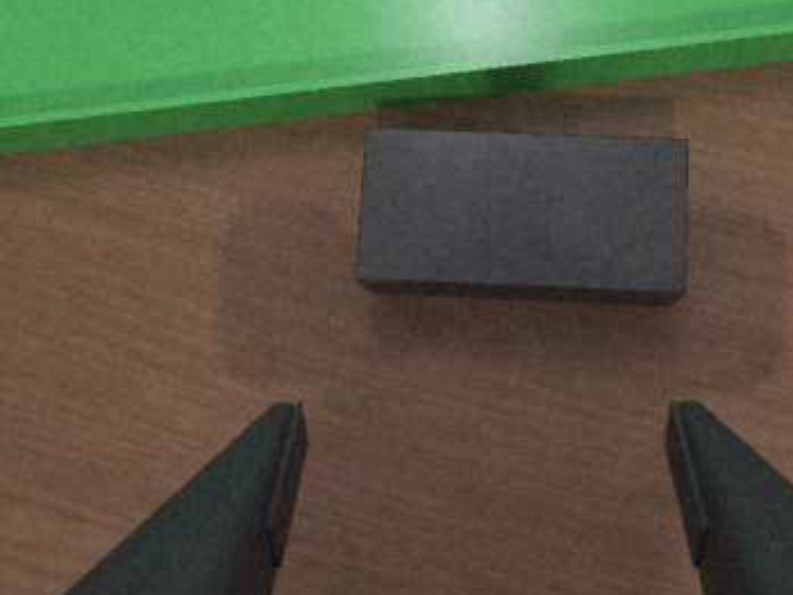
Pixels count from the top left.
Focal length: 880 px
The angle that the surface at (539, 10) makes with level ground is 0 deg.
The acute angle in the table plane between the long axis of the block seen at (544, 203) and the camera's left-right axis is 4 deg.
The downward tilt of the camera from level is 79 deg.
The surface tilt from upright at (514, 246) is 90 deg.
